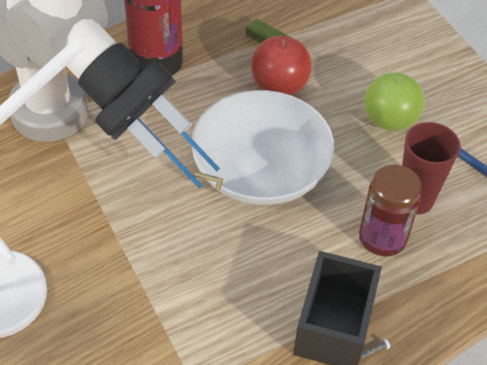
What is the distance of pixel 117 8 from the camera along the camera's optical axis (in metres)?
1.52

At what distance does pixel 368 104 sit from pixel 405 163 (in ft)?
0.46

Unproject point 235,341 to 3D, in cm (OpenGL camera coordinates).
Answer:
(-0.9, -18.2, -104.2)

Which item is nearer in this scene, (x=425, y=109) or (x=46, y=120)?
(x=46, y=120)

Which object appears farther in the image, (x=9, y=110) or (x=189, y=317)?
(x=189, y=317)

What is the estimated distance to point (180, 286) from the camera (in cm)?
108.5

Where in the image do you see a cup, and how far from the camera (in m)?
(431, 149), 1.131 m

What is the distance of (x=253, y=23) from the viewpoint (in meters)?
1.34

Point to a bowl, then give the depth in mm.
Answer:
(264, 146), 1216 mm

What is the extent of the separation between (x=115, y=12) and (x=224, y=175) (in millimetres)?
475

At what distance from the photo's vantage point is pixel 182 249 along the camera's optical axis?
3.665 ft

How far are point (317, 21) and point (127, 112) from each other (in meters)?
0.45

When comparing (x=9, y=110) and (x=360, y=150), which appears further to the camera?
(x=360, y=150)

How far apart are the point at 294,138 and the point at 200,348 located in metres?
0.33

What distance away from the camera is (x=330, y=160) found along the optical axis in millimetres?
1146

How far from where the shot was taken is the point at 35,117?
1.19 meters

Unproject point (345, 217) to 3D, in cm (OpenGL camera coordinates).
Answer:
(12.9, -4.4, -115.4)

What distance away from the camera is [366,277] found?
1044 mm

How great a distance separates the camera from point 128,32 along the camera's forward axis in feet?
4.10
